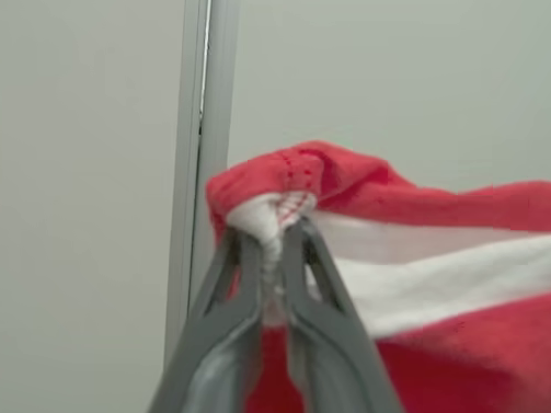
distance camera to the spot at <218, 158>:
0.722 meters.
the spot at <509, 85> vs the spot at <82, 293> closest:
The spot at <82, 293>.
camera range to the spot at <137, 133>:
0.675 meters.
